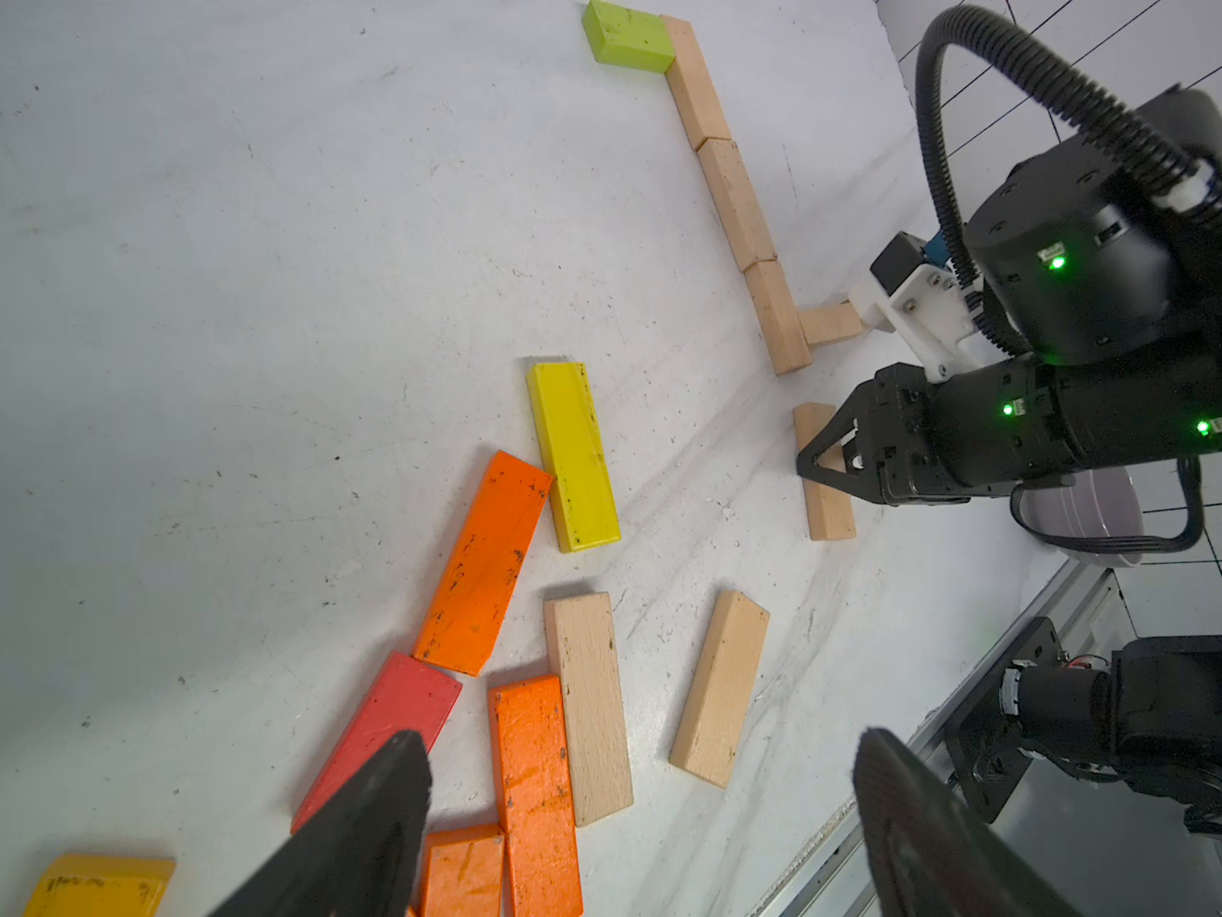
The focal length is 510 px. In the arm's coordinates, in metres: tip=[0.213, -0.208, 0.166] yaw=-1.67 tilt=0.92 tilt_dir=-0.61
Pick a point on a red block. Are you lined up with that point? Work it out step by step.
Red block: at (414, 695)
Going straight down, the gripper lands at: (448, 686)
Gap right in the picture ≈ -0.013 m
Gap up in the picture ≈ -0.002 m
Picture right, in the arm's axes = (cos(yaw), sin(yaw)) = (cos(-1.67), sin(-1.67)) = (-0.099, -0.995)
Picture up, in the arm's axes = (-sin(yaw), cos(yaw)) = (0.995, -0.099)
Move = gap right · picture right + gap up · picture up = -0.013 · (-0.099, -0.995) + (-0.002) · (0.995, -0.099) = (-0.001, 0.013) m
Target = tip + move = (0.213, -0.208) + (-0.001, 0.013) = (0.212, -0.195) m
Length of the move = √((-0.001)² + 0.013²) = 0.013 m
Lined up (within 0.02 m)? 0.013 < 0.02, so yes
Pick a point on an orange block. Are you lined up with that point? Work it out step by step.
Orange block: at (475, 590)
Going straight down, the gripper lands at: (448, 686)
Gap right in the picture ≈ 0.008 m
Gap up in the picture ≈ 0.035 m
Picture right, in the arm's axes = (cos(yaw), sin(yaw)) = (cos(-1.67), sin(-1.67)) = (-0.099, -0.995)
Picture up, in the arm's axes = (-sin(yaw), cos(yaw)) = (0.995, -0.099)
Move = gap right · picture right + gap up · picture up = 0.008 · (-0.099, -0.995) + 0.035 · (0.995, -0.099) = (0.034, -0.011) m
Target = tip + move = (0.213, -0.208) + (0.034, -0.011) = (0.247, -0.219) m
Length of the move = √(0.034² + (-0.011)²) = 0.036 m
Lined up (within 0.02 m)? 0.036 ≥ 0.02, so no
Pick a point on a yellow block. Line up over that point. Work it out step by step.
Yellow block: at (582, 498)
Going straight down, the gripper lands at: (448, 686)
Gap right in the picture ≈ 0.056 m
Gap up in the picture ≈ 0.077 m
Picture right, in the arm's axes = (cos(yaw), sin(yaw)) = (cos(-1.67), sin(-1.67)) = (-0.099, -0.995)
Picture up, in the arm's axes = (-sin(yaw), cos(yaw)) = (0.995, -0.099)
Move = gap right · picture right + gap up · picture up = 0.056 · (-0.099, -0.995) + 0.077 · (0.995, -0.099) = (0.071, -0.063) m
Target = tip + move = (0.213, -0.208) + (0.071, -0.063) = (0.284, -0.271) m
Length of the move = √(0.071² + (-0.063)²) = 0.095 m
Lined up to begin with (within 0.02 m)? 0.095 ≥ 0.02, so no
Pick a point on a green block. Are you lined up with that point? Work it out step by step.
Green block: at (628, 36)
Going straight down, the gripper lands at: (448, 686)
Gap right in the picture ≈ 0.076 m
Gap up in the picture ≈ 0.369 m
Picture right, in the arm's axes = (cos(yaw), sin(yaw)) = (cos(-1.67), sin(-1.67)) = (-0.099, -0.995)
Picture up, in the arm's axes = (-sin(yaw), cos(yaw)) = (0.995, -0.099)
Move = gap right · picture right + gap up · picture up = 0.076 · (-0.099, -0.995) + 0.369 · (0.995, -0.099) = (0.360, -0.112) m
Target = tip + move = (0.213, -0.208) + (0.360, -0.112) = (0.573, -0.320) m
Length of the move = √(0.360² + (-0.112)²) = 0.377 m
Lined up (within 0.02 m)? 0.377 ≥ 0.02, so no
